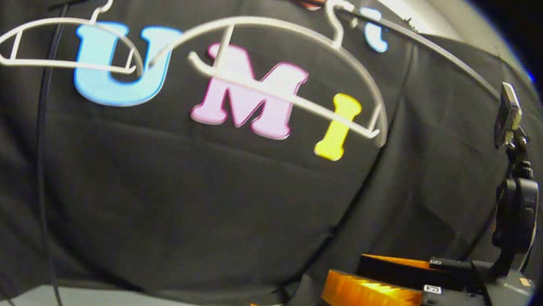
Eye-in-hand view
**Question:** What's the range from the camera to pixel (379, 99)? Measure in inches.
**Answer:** The camera is 36.6 in from pixel (379, 99).

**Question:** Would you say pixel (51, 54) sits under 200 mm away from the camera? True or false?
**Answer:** False

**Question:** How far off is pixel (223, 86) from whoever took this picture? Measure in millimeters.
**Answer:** Depth: 769 mm.

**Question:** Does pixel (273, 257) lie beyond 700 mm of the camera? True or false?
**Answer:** True

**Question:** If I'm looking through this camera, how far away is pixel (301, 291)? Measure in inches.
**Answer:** Roughly 45.6 in.

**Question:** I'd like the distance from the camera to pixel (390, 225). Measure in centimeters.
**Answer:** Pixel (390, 225) sits about 104.1 cm away.

